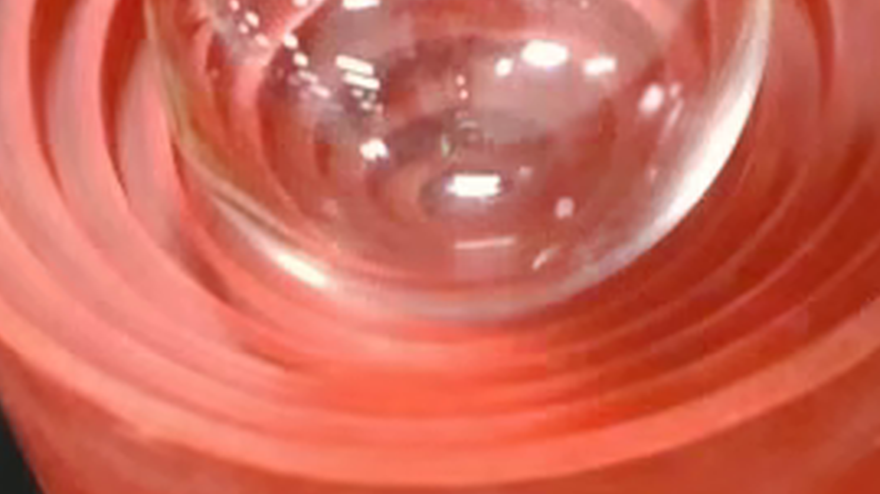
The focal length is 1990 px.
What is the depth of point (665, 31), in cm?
15.1
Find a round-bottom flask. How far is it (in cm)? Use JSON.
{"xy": [456, 34], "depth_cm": 14.9}
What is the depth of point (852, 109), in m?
0.155
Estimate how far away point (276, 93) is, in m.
0.155
